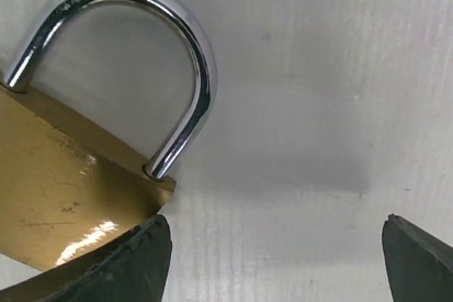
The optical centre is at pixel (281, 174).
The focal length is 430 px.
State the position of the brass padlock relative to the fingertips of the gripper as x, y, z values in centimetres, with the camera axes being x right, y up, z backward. (-7.5, 1.6, 2.0)
